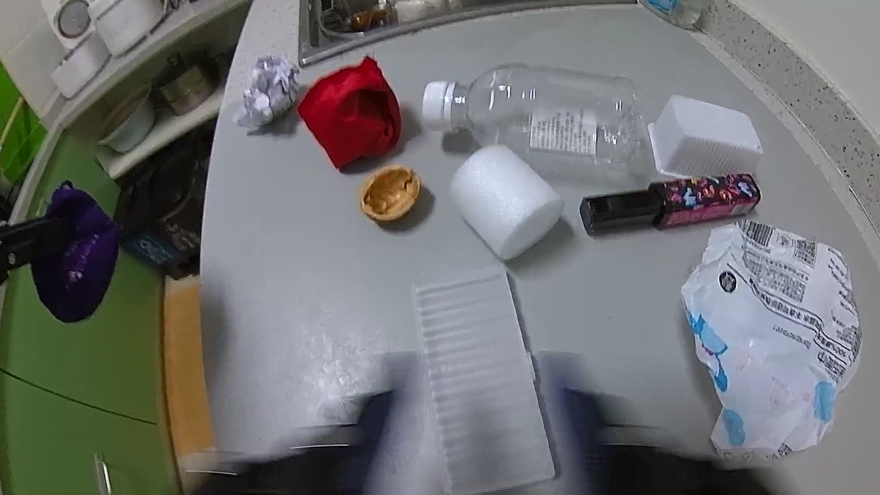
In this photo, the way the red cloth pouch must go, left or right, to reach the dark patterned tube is right.
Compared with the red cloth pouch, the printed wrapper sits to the right in the photo.
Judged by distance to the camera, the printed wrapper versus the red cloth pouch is closer.
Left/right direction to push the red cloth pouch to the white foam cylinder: right.
